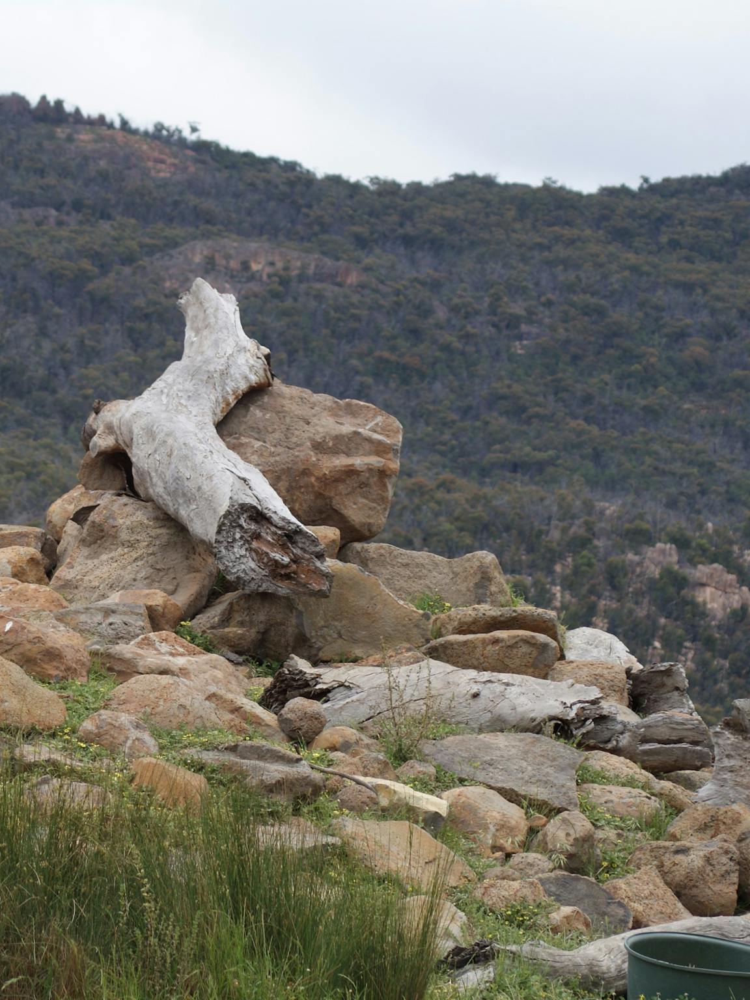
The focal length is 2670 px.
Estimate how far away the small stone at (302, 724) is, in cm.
1497.7
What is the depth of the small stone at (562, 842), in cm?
1236.7
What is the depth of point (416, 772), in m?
13.89
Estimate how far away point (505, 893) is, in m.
11.13
